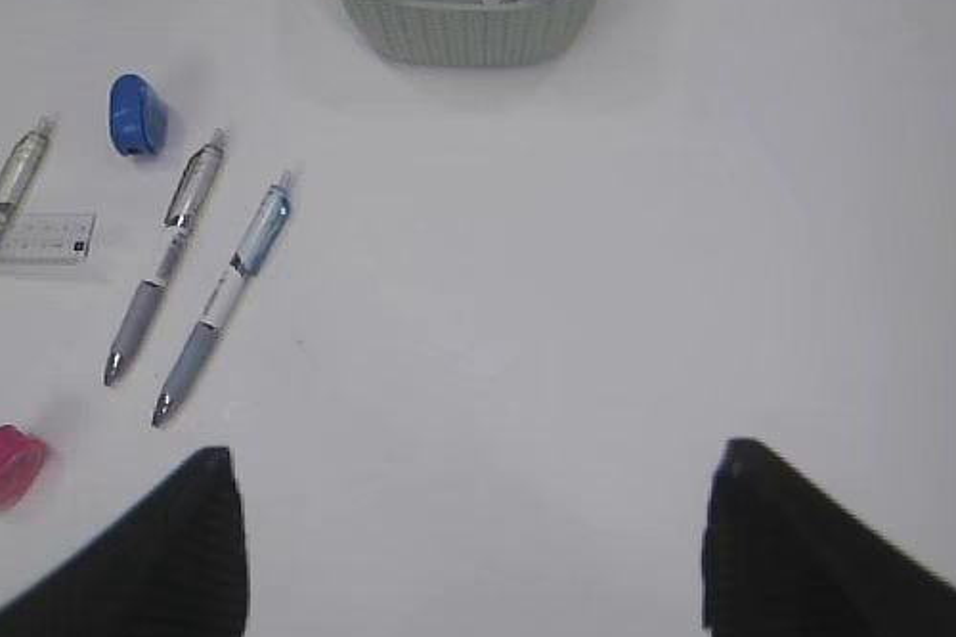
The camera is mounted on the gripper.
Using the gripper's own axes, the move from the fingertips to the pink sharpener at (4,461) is 21.3 cm left, 19.1 cm down and 27.3 cm forward.
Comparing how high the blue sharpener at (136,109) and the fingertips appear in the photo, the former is higher.
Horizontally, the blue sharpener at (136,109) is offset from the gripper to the left.
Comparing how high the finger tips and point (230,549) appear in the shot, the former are higher.
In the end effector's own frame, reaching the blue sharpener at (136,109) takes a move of 16.8 cm left, 5.5 cm down and 39.4 cm forward.
